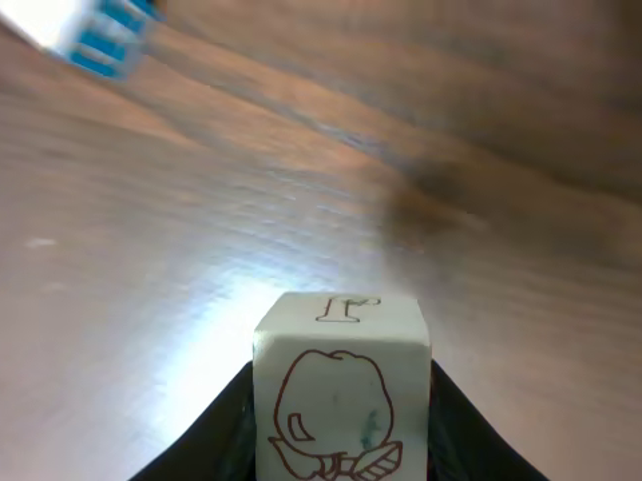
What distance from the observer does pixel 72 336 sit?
17.5 cm

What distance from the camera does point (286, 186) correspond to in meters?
0.15

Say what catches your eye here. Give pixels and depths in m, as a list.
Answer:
- fruit drawing (341, 388): 0.075 m

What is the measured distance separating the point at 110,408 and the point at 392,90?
0.16 metres

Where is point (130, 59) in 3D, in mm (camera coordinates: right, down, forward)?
(-68, -65, 157)

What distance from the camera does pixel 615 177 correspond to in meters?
0.13

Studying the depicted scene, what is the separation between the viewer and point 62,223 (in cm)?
17.0

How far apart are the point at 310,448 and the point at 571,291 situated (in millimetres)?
104

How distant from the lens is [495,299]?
142 millimetres

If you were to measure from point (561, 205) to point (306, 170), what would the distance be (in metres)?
0.08

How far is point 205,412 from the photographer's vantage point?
2.85 inches

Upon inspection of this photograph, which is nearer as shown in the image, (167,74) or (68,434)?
(167,74)

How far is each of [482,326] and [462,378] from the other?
2.0 cm

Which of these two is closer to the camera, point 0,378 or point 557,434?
point 557,434

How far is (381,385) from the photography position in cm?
7.4

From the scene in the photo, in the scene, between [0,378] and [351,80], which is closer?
[351,80]

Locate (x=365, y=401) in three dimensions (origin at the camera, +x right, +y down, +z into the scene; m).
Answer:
(0.008, 0.028, 0.075)

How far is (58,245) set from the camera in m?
0.17
